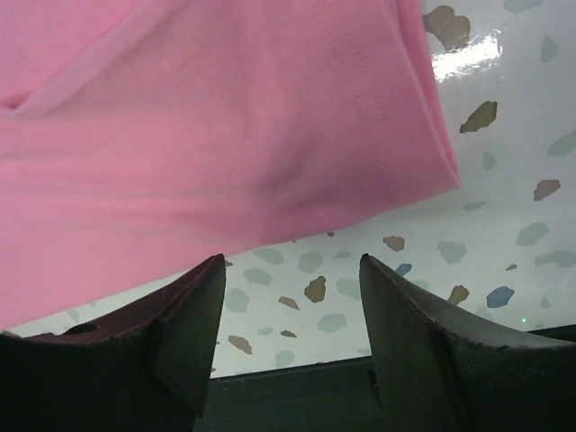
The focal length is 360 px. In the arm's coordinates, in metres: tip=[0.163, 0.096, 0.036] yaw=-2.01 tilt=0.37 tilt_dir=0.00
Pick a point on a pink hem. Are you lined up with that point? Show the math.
Pink hem: at (270, 207)
Going straight down, the gripper lands at: (302, 227)
Offset right in the picture ≈ -0.015 m
Offset up in the picture ≈ 0.011 m
Picture right, in the arm's axes = (cos(yaw), sin(yaw)) = (cos(-2.01), sin(-2.01)) = (-0.425, -0.905)
Picture up, in the arm's axes = (-sin(yaw), cos(yaw)) = (0.905, -0.425)
Move = offset right × picture right + offset up × picture up = -0.015 × (-0.425, -0.905) + 0.011 × (0.905, -0.425) = (0.016, 0.009) m
Target = tip + move = (0.163, 0.096) + (0.016, 0.009) = (0.179, 0.105) m
Length of the move = √(0.016² + 0.009²) = 0.018 m
Lined up (within 0.02 m)? 0.018 < 0.02, so yes
